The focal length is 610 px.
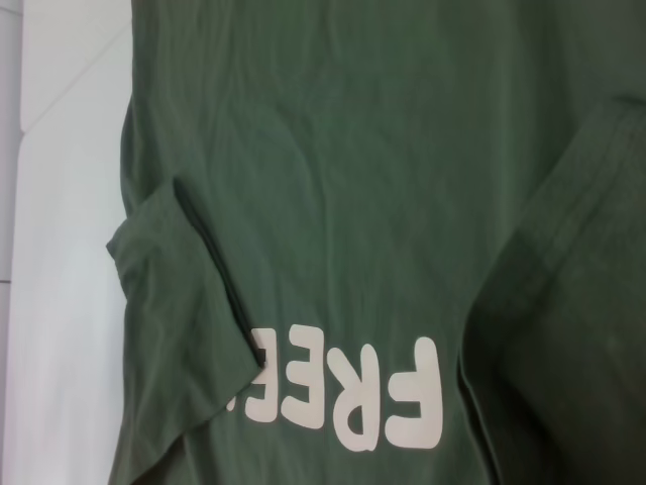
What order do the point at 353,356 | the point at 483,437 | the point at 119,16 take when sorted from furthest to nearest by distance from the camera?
1. the point at 119,16
2. the point at 353,356
3. the point at 483,437

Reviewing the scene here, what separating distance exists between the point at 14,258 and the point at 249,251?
584 mm

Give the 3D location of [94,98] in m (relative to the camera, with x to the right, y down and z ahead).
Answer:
(-0.241, -0.151, 0.634)

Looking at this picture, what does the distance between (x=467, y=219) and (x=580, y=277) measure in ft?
0.192

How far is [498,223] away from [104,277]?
435 mm

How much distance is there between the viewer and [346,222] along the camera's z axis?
317mm

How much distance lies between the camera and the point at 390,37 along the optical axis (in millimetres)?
304

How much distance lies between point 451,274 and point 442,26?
11.2 cm

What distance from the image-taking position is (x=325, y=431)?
315 mm

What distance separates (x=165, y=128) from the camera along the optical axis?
489mm

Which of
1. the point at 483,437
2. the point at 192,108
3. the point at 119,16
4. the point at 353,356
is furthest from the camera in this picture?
the point at 119,16

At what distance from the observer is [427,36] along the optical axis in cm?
28.5

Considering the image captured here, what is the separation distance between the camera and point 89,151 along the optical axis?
0.633 metres

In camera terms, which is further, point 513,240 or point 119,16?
point 119,16

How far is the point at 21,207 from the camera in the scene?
32.37 inches

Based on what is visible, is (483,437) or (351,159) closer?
(483,437)

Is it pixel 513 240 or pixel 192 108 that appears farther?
pixel 192 108

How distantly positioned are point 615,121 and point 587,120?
1.0 centimetres

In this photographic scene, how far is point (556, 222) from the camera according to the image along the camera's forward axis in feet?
0.722

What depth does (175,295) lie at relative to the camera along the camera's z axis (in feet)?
1.429

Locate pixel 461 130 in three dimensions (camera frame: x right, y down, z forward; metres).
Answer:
(0.058, -0.049, 0.265)

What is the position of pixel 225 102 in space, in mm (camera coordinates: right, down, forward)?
(-71, -98, 421)

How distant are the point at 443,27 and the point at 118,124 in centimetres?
38.8
